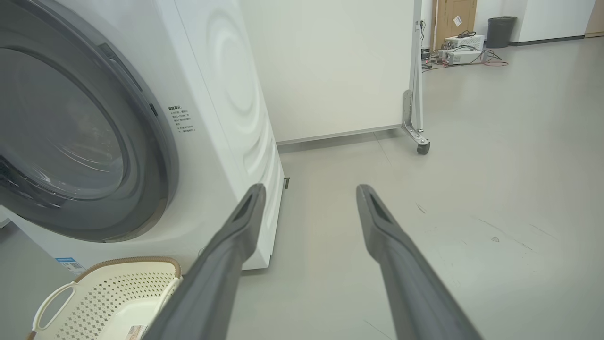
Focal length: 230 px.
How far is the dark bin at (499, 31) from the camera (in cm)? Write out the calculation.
Real size ≈ 24.6 cm
Edges: (487, 30), (511, 33)
Apparent size = √((511 − 487)² + (33 − 30)²) = 24 px
Distance = focal length × real size / apparent size = 230 × 24.6 / 24 = 235.8 cm
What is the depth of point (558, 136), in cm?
93.2
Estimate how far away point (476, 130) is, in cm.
110.2
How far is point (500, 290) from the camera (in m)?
0.506
